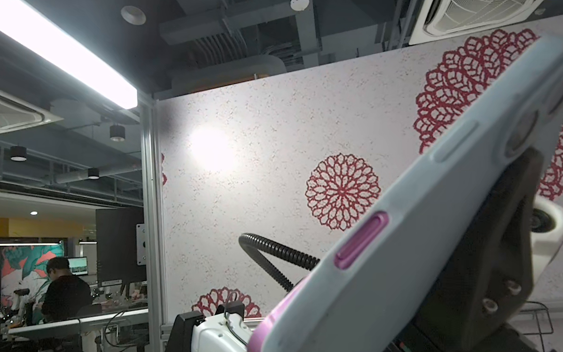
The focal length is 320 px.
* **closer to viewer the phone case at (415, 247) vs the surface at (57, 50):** the phone case at (415, 247)
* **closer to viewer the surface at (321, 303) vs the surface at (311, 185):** the surface at (321, 303)
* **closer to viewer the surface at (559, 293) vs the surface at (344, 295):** the surface at (344, 295)
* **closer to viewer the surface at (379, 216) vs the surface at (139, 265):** the surface at (379, 216)
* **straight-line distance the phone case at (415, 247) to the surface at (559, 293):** 763 millimetres
